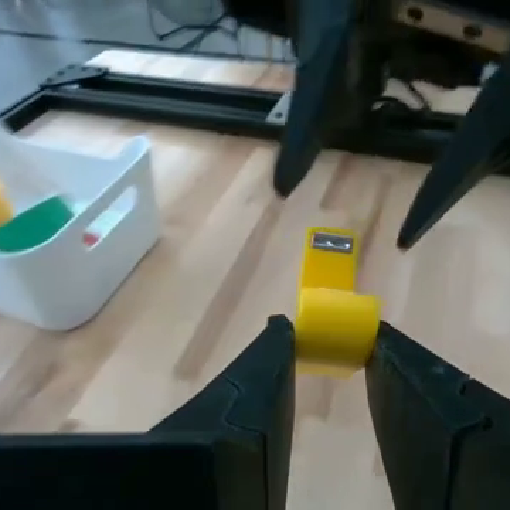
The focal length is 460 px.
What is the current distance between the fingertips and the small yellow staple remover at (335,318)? Roughly 0.5in.
